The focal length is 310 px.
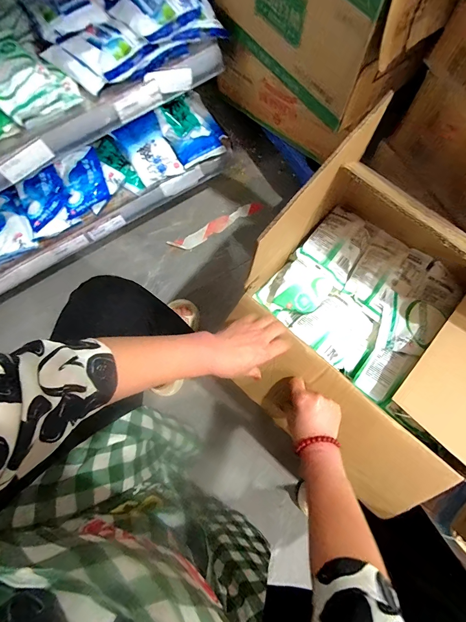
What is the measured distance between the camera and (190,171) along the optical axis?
0.76 m

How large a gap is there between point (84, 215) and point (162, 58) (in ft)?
1.17

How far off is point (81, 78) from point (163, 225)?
1.221ft

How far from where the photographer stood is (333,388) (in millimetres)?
488

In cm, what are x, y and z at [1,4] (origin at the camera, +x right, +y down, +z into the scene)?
(-43.0, -56.9, 57.6)

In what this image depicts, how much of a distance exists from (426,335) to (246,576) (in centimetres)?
45.6

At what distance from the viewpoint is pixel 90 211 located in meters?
0.72

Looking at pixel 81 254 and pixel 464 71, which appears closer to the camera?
pixel 464 71

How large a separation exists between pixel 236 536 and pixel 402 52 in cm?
78.3

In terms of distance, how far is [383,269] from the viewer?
0.58m

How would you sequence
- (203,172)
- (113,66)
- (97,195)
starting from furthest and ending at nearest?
(203,172)
(97,195)
(113,66)

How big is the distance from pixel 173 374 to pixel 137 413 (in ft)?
0.33

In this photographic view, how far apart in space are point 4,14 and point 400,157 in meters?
0.82

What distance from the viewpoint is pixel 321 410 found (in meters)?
0.46

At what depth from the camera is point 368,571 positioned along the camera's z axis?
278 mm

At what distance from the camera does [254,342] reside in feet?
1.36

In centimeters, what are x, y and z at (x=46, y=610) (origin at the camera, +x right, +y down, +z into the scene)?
(-9.8, 15.8, 16.4)

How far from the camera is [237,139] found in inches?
36.77

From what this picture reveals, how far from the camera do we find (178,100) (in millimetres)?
724

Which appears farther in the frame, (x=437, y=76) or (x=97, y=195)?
(x=97, y=195)

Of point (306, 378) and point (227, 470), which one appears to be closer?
point (306, 378)

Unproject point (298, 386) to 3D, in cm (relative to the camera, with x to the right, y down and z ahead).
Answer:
(10.1, 11.5, 47.4)

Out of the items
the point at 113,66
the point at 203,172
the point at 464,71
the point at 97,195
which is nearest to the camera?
the point at 464,71
